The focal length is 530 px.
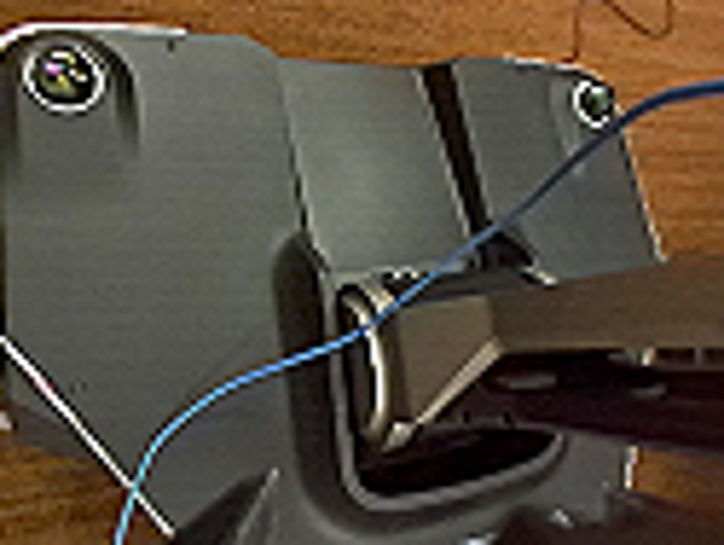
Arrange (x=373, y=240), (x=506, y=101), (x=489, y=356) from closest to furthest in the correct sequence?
1. (x=489, y=356)
2. (x=373, y=240)
3. (x=506, y=101)

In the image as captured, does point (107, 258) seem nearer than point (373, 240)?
Yes

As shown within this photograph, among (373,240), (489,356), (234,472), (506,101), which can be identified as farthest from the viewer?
(506,101)

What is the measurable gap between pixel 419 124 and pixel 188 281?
30.4 cm

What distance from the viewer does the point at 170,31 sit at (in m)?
0.435

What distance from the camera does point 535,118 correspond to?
578mm

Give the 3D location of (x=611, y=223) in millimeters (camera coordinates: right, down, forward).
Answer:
(276, -55, 588)

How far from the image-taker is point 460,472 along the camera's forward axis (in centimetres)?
42.8

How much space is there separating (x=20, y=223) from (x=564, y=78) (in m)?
0.562

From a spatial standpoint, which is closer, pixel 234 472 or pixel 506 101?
pixel 234 472

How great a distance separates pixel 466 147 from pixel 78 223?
363 millimetres

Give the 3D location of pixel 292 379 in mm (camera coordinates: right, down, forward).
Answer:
(-51, 79, 388)

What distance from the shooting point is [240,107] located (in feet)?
1.450

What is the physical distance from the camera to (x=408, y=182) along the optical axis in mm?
532

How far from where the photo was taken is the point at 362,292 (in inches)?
14.76

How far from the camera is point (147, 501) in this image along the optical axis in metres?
0.346

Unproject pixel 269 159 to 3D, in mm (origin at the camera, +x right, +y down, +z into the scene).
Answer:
(-78, -95, 439)

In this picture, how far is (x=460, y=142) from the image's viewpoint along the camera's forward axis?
54.4 cm

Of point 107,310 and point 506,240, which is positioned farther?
point 506,240

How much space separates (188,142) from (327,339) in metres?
0.195

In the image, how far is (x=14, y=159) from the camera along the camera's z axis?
0.368m

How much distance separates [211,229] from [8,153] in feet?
0.484

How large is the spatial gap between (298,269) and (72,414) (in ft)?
0.611
